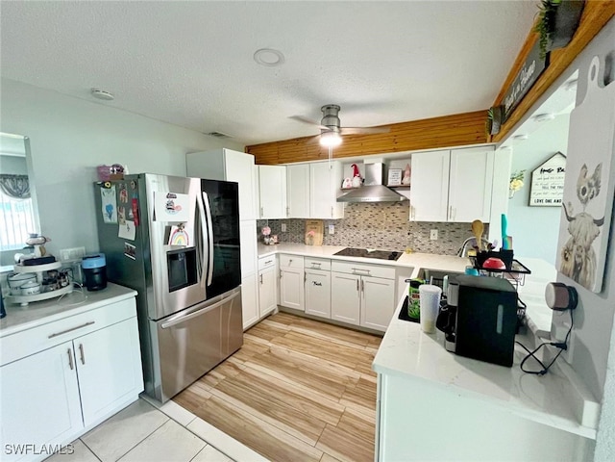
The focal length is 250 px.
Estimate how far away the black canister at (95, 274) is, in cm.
184.9
